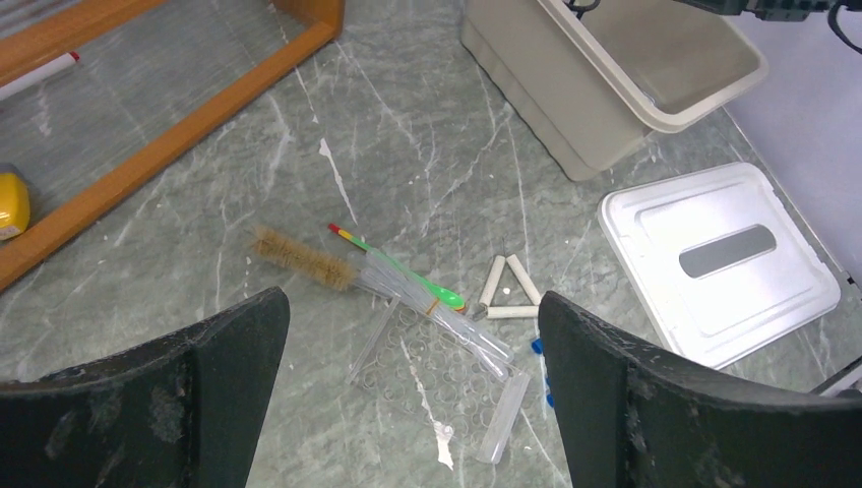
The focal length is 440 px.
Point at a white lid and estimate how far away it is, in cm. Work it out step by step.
Position in the image: (734, 284)
Edge pixels: (678, 177), (766, 343)
Size in pixels = √((766 − 678)² + (343 − 177)²) = 188 px
Real size ≈ 21.0 cm
Distance = focal length × real size / size in pixels = 440 × 21.0 / 188 = 49.1 cm
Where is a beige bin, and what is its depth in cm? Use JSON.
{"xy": [620, 75], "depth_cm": 37.7}
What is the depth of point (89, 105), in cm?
38.8
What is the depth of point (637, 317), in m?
0.46
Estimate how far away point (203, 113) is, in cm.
39.2
